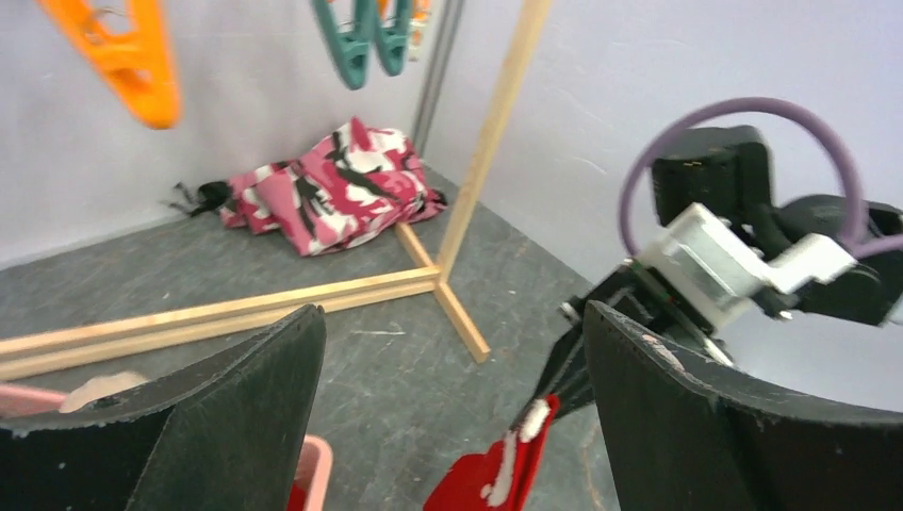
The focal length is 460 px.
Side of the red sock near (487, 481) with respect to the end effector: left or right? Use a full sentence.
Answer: Compared with the jaws, the red sock near (487, 481) is off to the right.
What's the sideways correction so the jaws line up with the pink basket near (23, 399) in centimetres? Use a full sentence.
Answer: To line the gripper up with the pink basket near (23, 399), it needs to move 32.7 cm left.
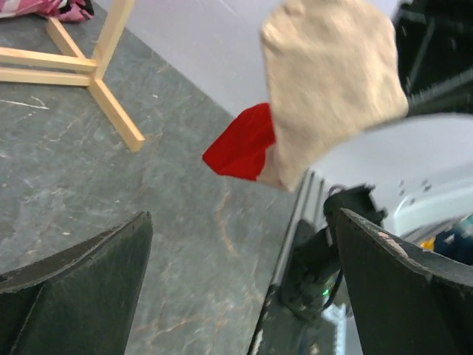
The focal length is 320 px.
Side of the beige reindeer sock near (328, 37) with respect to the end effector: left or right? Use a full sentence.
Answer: Compared with the jaws, the beige reindeer sock near (328, 37) is off to the right.
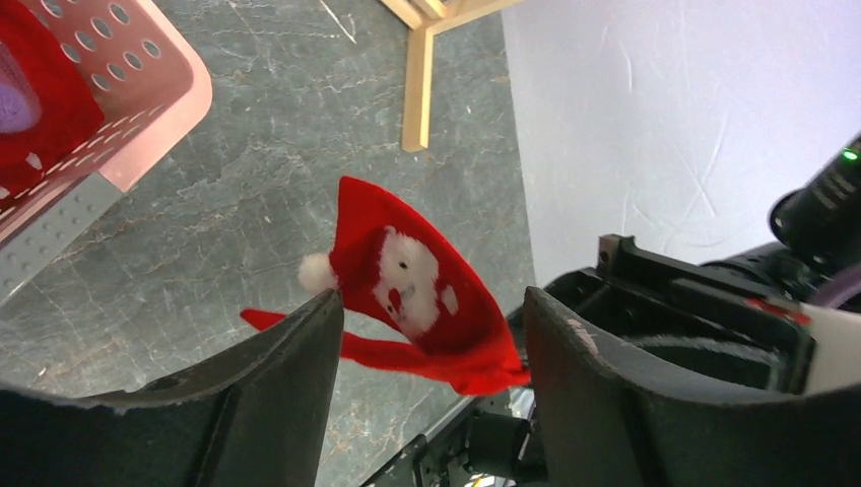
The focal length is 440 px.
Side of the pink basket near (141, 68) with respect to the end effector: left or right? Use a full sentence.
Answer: Compared with the jaws, the pink basket near (141, 68) is off to the left.
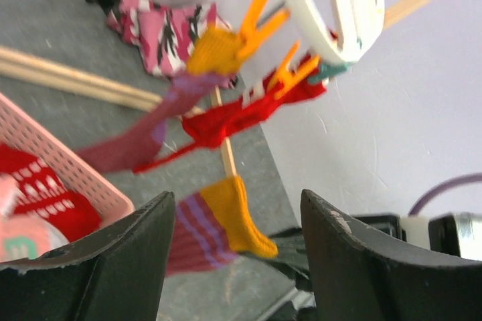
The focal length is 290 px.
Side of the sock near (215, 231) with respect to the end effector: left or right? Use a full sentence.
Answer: Compared with the jaws, the sock near (215, 231) is off to the left.
